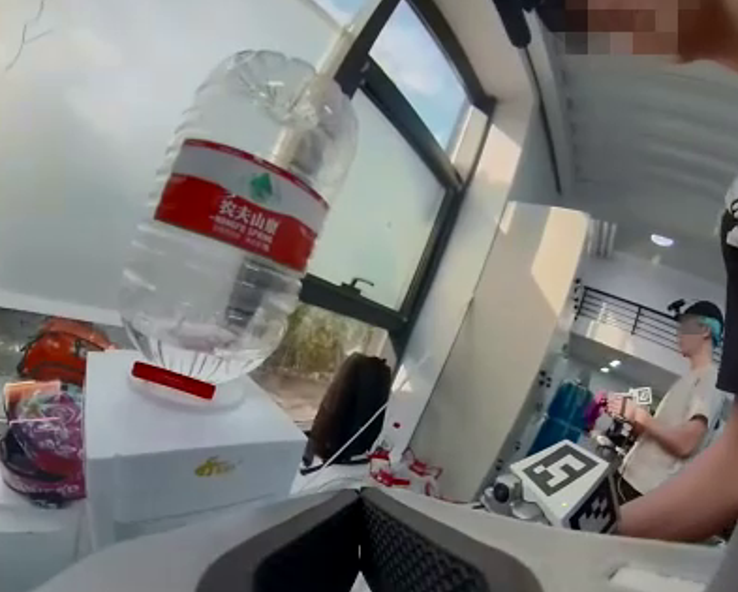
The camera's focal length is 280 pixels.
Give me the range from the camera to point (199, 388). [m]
Approx. 0.320 m
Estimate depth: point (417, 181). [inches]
Approx. 54.1 in
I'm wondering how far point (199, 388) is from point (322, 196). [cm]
Approx. 30.0 cm
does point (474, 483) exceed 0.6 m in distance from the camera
Yep
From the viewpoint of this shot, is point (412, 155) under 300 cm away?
Yep
